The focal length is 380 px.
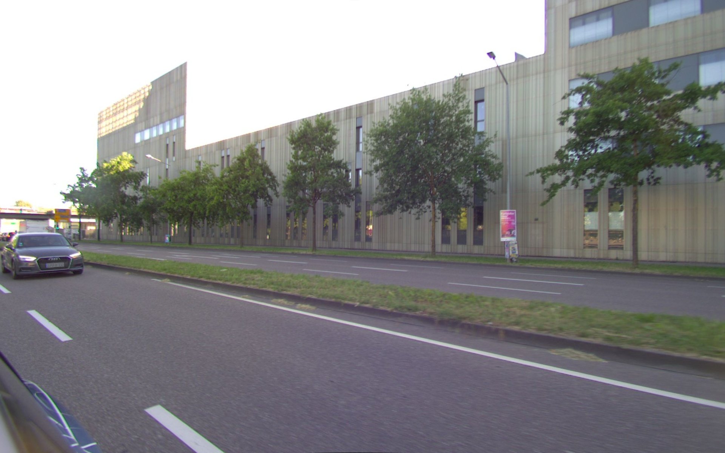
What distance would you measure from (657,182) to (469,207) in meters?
11.7

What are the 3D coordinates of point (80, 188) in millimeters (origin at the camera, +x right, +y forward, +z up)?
(-44013, 60030, 5757)

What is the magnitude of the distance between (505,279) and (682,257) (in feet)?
51.4

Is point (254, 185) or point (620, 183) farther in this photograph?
point (254, 185)

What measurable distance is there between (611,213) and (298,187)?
69.1 ft

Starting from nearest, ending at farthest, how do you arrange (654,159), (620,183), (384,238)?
(654,159) < (620,183) < (384,238)

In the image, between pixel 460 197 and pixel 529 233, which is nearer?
pixel 460 197

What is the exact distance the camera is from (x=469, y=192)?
23.3 metres

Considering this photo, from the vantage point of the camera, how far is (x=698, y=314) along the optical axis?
641 cm

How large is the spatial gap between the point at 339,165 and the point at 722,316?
2511cm

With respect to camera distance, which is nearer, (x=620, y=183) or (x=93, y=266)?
(x=93, y=266)

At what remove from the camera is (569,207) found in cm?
2413

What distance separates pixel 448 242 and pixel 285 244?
63.7ft

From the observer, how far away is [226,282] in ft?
30.3

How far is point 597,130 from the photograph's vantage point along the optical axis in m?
17.3

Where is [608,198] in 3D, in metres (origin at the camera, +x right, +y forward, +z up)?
(15.22, 22.84, 1.56)

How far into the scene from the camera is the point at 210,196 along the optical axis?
33.8 metres

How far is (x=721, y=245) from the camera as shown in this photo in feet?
64.5

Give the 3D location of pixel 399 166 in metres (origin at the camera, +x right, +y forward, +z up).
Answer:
(2.42, 21.26, 3.23)

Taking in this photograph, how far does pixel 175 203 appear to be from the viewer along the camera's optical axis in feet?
128

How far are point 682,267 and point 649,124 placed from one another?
6419 mm

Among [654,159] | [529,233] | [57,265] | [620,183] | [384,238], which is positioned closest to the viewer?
[57,265]

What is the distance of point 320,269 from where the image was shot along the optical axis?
15.0 metres
